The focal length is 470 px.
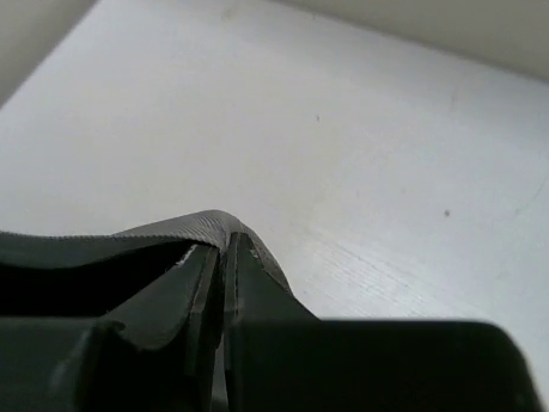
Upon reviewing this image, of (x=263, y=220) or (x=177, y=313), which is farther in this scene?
(x=263, y=220)

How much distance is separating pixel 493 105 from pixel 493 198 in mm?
130

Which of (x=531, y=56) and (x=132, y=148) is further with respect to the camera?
(x=132, y=148)

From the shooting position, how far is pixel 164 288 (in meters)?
0.095

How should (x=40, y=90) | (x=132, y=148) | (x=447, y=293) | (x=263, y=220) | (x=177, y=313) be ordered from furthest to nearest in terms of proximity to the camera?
1. (x=40, y=90)
2. (x=132, y=148)
3. (x=263, y=220)
4. (x=447, y=293)
5. (x=177, y=313)

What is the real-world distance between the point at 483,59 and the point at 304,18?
26.7 centimetres

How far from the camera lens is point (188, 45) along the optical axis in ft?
2.438

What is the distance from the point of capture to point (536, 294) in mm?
491

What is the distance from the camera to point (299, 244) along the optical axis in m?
0.563

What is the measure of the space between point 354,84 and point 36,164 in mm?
493

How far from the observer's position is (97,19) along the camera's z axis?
2.686ft

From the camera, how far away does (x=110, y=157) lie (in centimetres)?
67.6

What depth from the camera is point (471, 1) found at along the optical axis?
0.555 m

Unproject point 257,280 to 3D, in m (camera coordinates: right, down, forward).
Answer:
(-0.004, 0.016, 0.101)

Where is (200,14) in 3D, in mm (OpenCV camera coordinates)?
(-125, -321, 768)

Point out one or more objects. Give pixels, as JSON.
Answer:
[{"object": "clothing", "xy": [102, 246]}]

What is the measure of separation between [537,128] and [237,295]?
583mm

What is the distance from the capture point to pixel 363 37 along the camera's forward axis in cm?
68.0
